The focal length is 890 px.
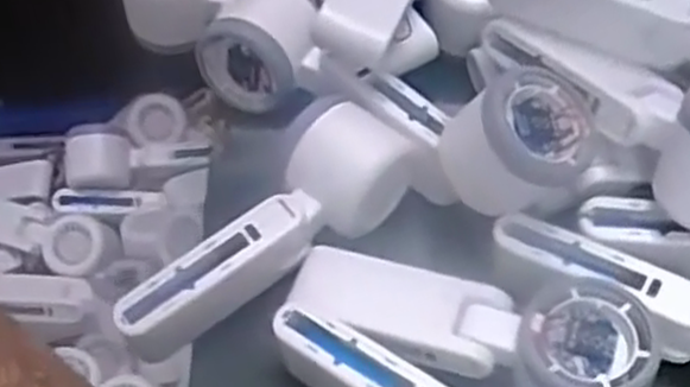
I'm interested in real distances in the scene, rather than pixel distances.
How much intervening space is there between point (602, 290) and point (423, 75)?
0.563 ft

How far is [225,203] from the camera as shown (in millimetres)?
453

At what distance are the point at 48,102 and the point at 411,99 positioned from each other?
59.0cm

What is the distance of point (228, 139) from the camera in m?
0.513

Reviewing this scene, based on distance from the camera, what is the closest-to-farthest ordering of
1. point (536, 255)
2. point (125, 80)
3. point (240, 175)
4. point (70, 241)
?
point (536, 255) < point (240, 175) < point (70, 241) < point (125, 80)

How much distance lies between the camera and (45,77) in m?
0.909

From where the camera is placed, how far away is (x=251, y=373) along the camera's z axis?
17.17 inches

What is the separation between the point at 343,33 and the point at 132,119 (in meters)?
0.428

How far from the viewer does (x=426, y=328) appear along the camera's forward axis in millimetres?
404

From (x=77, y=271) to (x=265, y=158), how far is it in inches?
13.58

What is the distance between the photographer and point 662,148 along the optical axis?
1.347 ft

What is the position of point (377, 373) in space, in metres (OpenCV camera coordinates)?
(0.014, 0.077, 0.384)

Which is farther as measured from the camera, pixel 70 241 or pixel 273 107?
pixel 70 241

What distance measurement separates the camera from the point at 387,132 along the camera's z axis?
446 mm

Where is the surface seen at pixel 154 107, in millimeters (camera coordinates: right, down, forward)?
(-176, -80, 828)

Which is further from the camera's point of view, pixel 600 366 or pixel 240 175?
pixel 240 175

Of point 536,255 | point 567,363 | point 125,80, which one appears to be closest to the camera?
point 567,363

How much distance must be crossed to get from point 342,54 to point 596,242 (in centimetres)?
15.7

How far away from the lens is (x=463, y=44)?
20.05 inches

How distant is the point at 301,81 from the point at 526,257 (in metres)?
0.161

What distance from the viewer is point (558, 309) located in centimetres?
38.6

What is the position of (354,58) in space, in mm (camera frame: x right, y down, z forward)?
(5, -68, 456)
